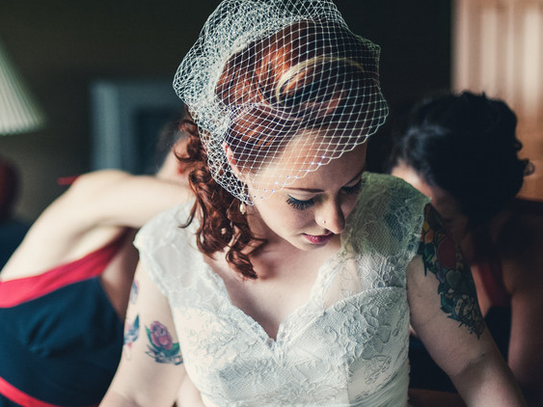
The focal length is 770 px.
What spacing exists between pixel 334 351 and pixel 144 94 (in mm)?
2249

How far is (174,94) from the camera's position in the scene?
3.31 m

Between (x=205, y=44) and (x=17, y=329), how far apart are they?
1034 millimetres

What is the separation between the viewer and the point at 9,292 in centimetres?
195

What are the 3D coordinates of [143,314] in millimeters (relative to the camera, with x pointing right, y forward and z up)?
(-226, 1344, -196)

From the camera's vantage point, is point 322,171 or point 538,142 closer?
point 322,171

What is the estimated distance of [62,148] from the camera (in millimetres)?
3408

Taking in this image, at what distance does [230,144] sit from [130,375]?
466 mm

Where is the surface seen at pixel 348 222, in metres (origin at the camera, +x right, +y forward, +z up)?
(0.13, 1.32, -0.03)

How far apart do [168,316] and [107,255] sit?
622 millimetres

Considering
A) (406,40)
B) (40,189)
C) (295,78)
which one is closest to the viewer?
(295,78)

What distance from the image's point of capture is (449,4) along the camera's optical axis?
160 inches

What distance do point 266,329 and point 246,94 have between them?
393 mm

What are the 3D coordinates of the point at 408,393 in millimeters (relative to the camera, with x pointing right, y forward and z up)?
(281, 1587, -392)

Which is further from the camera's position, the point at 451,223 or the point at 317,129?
the point at 451,223

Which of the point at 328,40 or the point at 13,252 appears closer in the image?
the point at 328,40

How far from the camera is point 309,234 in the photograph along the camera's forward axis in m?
1.19

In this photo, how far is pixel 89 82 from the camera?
340 centimetres

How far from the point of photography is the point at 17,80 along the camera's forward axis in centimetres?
289

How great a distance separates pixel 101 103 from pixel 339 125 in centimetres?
236

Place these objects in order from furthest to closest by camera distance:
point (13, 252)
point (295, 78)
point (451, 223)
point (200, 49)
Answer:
point (13, 252), point (451, 223), point (200, 49), point (295, 78)

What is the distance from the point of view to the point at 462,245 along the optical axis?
1751 mm

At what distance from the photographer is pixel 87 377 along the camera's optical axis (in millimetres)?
1893
